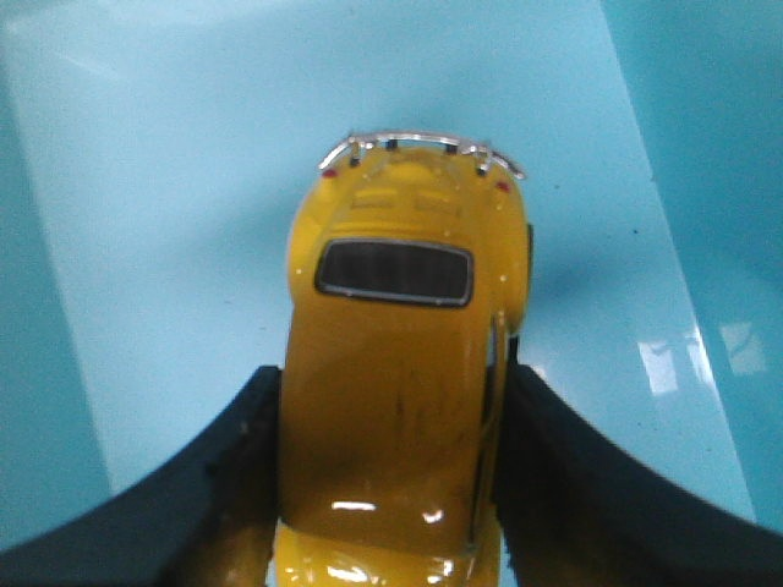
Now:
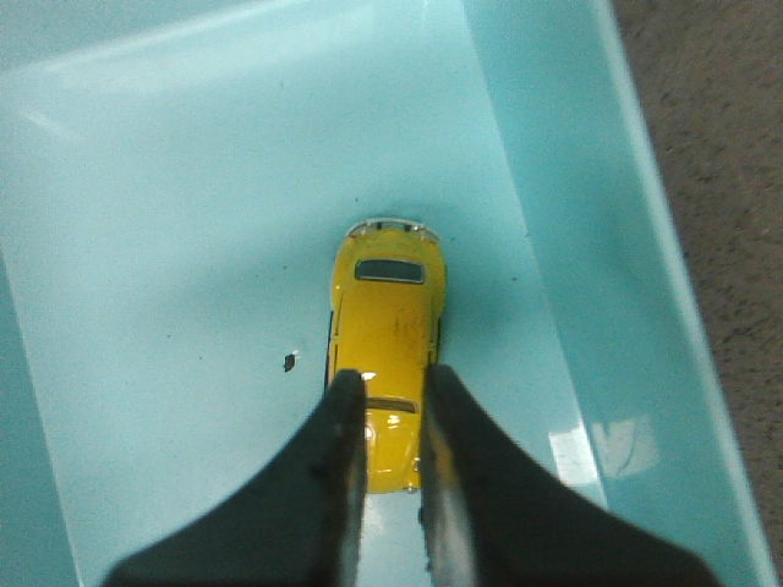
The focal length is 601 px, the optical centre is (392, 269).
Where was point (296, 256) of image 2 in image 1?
hidden
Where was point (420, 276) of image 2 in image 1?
moved
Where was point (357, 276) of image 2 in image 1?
moved
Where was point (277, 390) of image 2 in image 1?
hidden
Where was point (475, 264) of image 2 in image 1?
[584, 215]
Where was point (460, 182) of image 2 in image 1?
[566, 111]
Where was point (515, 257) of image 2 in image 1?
[636, 204]
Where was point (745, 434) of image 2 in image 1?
out of view
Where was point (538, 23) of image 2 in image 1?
out of view
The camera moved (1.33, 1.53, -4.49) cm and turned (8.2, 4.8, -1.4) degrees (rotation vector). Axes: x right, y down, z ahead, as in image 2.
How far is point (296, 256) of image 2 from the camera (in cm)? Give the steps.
Same point in image 1: hidden, so can't triangulate
Depth: about 26.3 cm
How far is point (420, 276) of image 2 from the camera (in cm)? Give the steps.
Same point in image 1: it moved, so can't triangulate
Depth: about 22.8 cm
